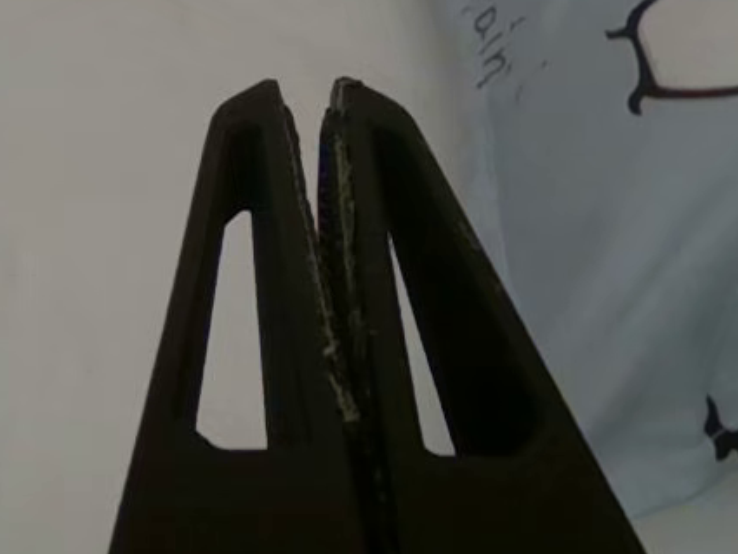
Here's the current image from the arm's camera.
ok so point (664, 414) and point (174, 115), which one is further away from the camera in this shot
Point (174, 115).
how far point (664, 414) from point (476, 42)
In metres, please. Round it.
0.21 meters.
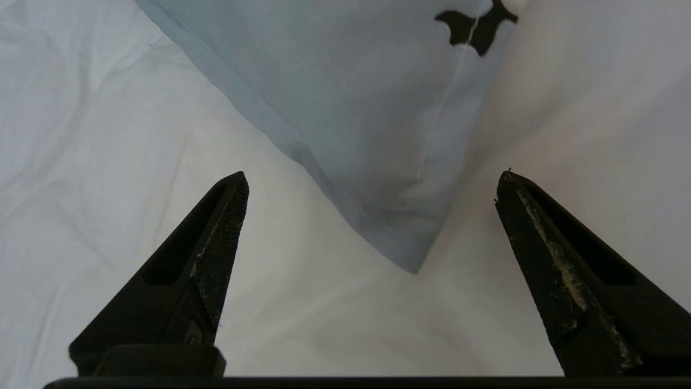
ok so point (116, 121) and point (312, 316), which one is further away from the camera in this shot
Point (116, 121).
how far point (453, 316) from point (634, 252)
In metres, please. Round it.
0.07 meters.
